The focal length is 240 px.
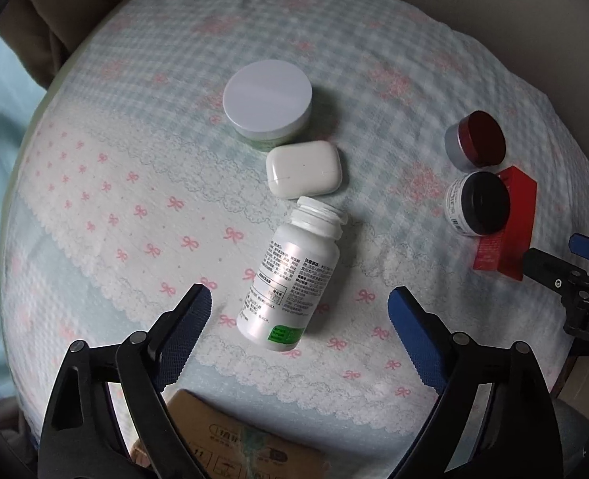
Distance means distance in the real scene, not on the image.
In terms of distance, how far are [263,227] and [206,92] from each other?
0.15 metres

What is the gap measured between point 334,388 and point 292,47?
33.5 centimetres

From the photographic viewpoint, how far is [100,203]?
0.646ft

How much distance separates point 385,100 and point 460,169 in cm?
9.8

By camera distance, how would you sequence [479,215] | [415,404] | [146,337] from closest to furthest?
[146,337], [479,215], [415,404]

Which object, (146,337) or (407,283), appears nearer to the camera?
(146,337)

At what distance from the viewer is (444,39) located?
0.609 feet

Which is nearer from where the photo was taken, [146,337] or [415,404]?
[146,337]

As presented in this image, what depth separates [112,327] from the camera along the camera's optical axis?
0.641ft

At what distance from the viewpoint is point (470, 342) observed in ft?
0.21

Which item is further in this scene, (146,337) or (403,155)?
(403,155)

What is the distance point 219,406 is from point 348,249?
7.87 inches

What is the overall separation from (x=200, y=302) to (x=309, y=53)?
0.778 ft

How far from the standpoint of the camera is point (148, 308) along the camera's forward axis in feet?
0.64

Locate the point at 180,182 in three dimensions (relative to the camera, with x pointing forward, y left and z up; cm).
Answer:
(19.6, 10.2, 4.9)

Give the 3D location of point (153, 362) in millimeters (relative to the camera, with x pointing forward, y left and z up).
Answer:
(64, 47, -42)

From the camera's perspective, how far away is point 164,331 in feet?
0.24

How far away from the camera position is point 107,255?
0.643ft

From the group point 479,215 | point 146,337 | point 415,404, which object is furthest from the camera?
point 415,404

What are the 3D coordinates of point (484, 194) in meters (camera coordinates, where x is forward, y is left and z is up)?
(0.147, -0.149, 0.033)

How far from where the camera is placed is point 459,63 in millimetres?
185

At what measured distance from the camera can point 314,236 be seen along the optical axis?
0.505 feet

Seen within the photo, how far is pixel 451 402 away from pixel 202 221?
0.20 metres
